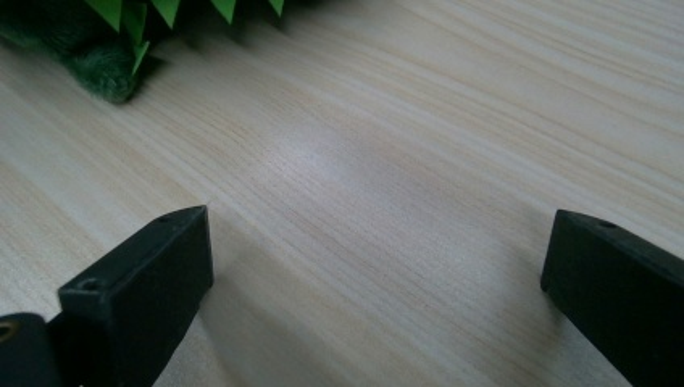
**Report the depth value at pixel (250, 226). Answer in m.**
0.107 meters

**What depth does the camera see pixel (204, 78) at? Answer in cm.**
13.5 centimeters

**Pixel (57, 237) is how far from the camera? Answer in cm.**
10.5 centimeters

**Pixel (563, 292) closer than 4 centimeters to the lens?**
No

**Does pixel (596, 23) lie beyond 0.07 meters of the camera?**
Yes

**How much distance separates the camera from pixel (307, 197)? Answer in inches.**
4.4 inches

